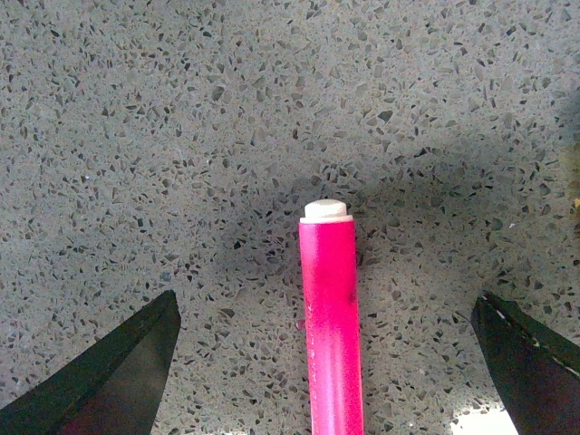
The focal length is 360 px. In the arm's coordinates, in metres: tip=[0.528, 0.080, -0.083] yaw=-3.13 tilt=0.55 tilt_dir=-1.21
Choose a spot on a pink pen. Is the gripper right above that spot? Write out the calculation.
Pink pen: at (327, 228)
Going straight down, the gripper lands at: (318, 302)
Offset right in the picture ≈ 0.002 m
Offset up in the picture ≈ 0.021 m
Picture right, in the arm's axes = (cos(yaw), sin(yaw)) = (cos(-3.13), sin(-3.13)) = (-1.000, -0.012)
Picture up, in the arm's axes = (-sin(yaw), cos(yaw)) = (0.012, -1.000)
Move = offset right · picture right + offset up · picture up = 0.002 · (-1.000, -0.012) + 0.021 · (0.012, -1.000) = (-0.002, -0.021) m
Target = tip + move = (0.528, 0.080) + (-0.002, -0.021) = (0.526, 0.059) m
Distance to move = √((-0.002)² + (-0.021)²) = 0.021 m
Lined up (within 0.02 m)? 0.021 ≥ 0.02, so no
